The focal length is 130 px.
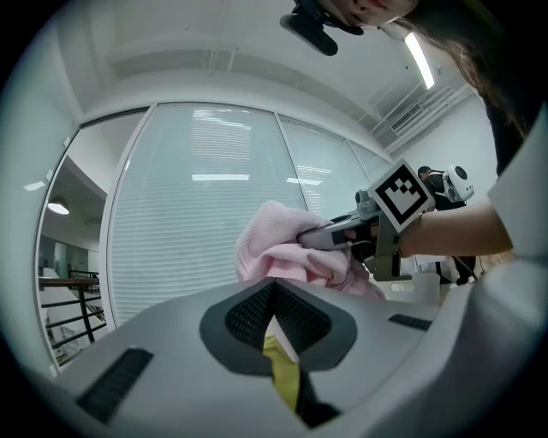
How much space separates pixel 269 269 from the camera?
0.523 feet

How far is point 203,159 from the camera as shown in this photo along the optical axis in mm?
645

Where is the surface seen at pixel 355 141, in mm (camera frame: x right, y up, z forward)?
(1261, 1162, 1628)

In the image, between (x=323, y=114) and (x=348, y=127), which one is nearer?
(x=323, y=114)

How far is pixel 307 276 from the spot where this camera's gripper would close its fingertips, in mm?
60

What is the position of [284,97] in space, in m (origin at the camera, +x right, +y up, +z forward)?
(0.144, 1.583, 1.337)

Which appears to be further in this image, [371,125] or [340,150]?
[371,125]

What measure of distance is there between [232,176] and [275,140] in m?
0.495

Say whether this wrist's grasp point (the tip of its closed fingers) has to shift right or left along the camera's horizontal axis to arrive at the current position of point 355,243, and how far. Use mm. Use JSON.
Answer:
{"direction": "right", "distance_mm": 103}

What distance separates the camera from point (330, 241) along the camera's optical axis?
16.9 centimetres

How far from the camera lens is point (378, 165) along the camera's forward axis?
67.03 inches

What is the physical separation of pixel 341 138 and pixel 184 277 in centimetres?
209.2

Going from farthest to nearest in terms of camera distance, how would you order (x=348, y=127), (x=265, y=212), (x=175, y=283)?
(x=348, y=127), (x=175, y=283), (x=265, y=212)

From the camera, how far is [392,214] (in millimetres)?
115

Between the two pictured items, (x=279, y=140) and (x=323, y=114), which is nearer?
(x=279, y=140)

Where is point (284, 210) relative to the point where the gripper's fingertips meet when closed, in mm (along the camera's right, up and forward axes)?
(9, 63, 91)

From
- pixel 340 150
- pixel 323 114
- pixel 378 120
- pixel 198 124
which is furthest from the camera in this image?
pixel 378 120

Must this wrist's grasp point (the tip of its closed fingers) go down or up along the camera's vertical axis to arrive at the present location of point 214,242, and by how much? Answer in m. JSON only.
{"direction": "down", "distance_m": 0.061}

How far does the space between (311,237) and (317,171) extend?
91.3cm

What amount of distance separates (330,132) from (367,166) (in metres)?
0.673

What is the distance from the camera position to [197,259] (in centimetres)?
49.2

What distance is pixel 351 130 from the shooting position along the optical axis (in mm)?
1780

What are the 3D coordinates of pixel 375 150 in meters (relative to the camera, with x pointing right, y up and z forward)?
(1.946, 1.266, 1.939)

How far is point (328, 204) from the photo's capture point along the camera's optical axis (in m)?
0.870

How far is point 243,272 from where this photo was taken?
0.172 metres

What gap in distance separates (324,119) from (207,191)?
1863mm

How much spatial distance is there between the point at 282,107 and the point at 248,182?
1.157 meters
